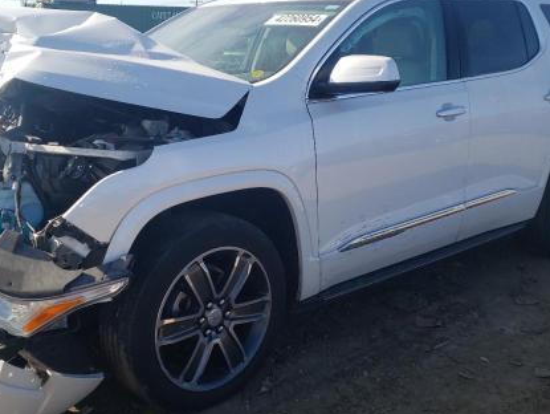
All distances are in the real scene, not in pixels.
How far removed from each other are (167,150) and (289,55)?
3.29 ft

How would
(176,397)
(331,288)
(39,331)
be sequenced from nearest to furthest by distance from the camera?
1. (39,331)
2. (176,397)
3. (331,288)

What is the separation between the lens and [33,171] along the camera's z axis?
2.89 metres

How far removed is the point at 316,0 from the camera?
379 centimetres

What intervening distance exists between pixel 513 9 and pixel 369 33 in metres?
1.65

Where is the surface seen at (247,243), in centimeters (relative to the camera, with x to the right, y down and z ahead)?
(-13, 17, 305)

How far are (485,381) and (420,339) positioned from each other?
0.52 m

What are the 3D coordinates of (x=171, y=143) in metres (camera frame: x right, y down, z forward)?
(-0.44, -0.27, 2.81)

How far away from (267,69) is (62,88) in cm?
111

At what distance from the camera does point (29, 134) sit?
9.90 ft

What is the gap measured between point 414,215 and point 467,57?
1.12 meters

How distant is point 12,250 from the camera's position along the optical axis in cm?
260

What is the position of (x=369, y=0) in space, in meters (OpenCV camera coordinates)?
(0.51, -1.13, 3.65)

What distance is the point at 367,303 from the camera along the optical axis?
438cm

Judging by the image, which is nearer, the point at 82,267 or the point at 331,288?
the point at 82,267

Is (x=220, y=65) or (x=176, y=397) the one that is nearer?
(x=176, y=397)

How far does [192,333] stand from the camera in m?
2.99

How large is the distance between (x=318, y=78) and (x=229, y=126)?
1.90ft

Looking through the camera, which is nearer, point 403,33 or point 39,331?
point 39,331

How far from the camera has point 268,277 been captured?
10.4 ft

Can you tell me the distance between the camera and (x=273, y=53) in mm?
3522

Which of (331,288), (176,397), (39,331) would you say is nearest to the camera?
(39,331)

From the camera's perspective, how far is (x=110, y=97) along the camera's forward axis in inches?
108
